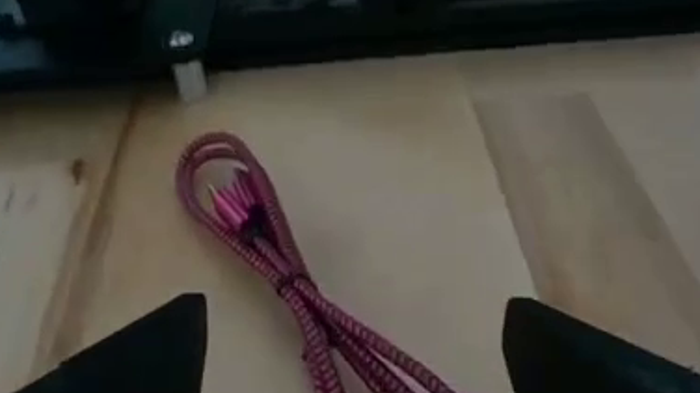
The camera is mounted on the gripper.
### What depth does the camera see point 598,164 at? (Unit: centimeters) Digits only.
21.2

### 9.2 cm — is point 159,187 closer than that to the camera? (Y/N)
N

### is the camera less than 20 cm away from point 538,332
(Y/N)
Y

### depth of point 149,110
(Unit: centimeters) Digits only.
25.2

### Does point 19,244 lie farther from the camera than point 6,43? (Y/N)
N

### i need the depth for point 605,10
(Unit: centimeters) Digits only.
26.9

